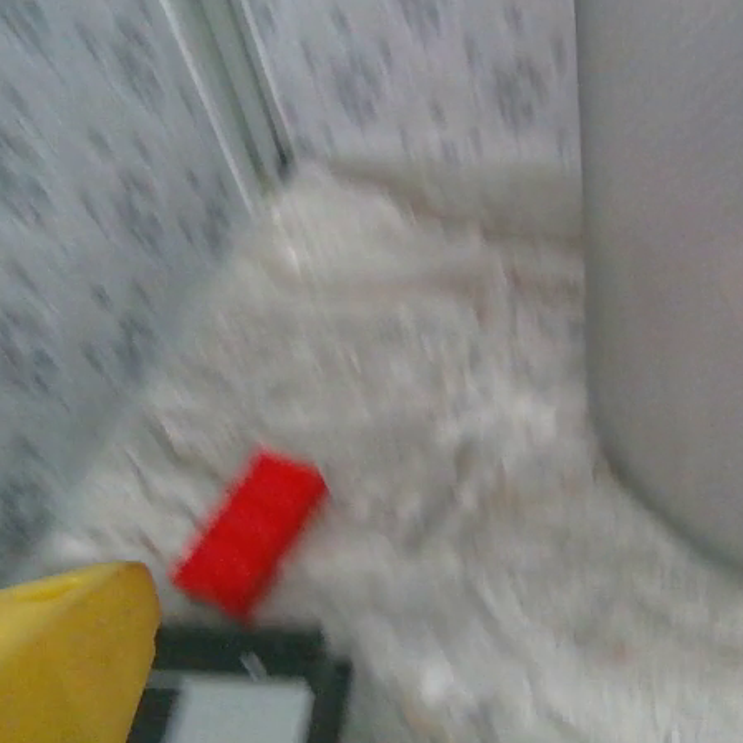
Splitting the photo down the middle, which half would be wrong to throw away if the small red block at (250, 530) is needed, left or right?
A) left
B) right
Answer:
A
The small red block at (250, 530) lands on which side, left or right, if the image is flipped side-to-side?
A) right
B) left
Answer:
A
